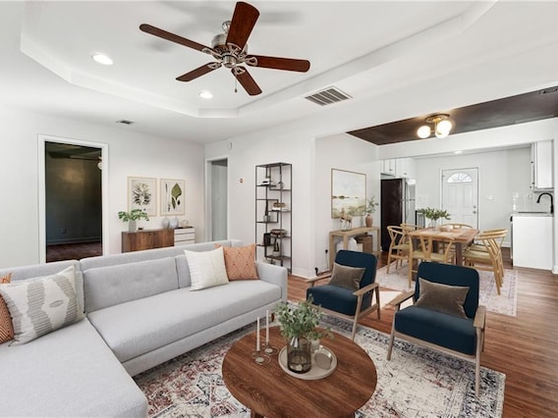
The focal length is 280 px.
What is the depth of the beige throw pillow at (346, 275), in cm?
294.9
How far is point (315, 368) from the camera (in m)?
1.551
